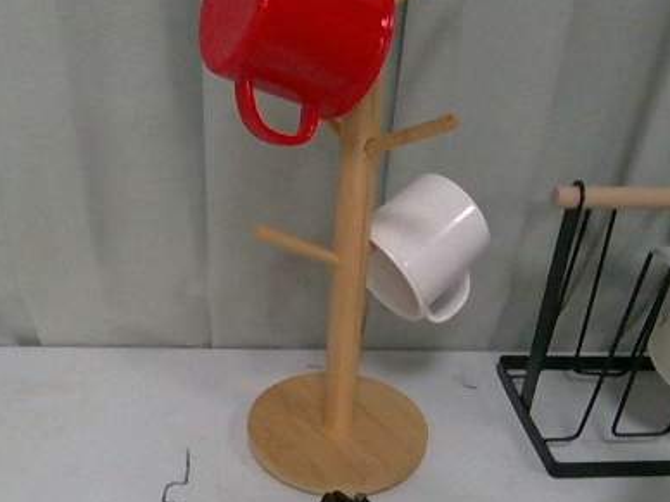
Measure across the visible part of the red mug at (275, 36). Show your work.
Real size ≈ 8.8 cm
Edge pixels: (201, 11), (379, 72)
Size in pixels = sqrt((379 - 201)^2 + (72 - 11)^2) = 188 px
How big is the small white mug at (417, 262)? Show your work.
Real size ≈ 9.1 cm
Edge pixels: (398, 315), (449, 180)
Size in pixels = sqrt((449 - 398)^2 + (315 - 180)^2) = 144 px
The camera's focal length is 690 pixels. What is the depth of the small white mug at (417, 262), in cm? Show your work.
Distance from the camera = focal length * real size / size in pixels = 690 * 9.1 / 144 = 43.6 cm
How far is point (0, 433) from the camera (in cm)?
49.0
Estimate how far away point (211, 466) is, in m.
0.462
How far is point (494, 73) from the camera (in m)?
0.423
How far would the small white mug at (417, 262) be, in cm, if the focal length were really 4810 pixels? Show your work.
Distance from the camera = focal length * real size / size in pixels = 4810 * 9.1 / 144 = 304.0 cm
